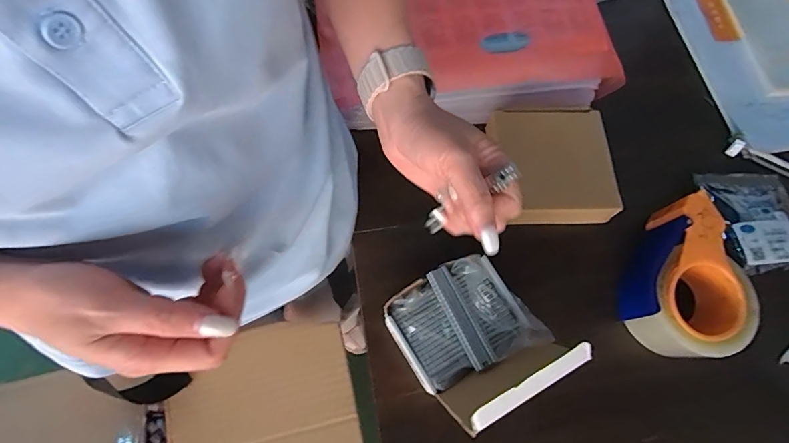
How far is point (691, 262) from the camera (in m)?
0.415
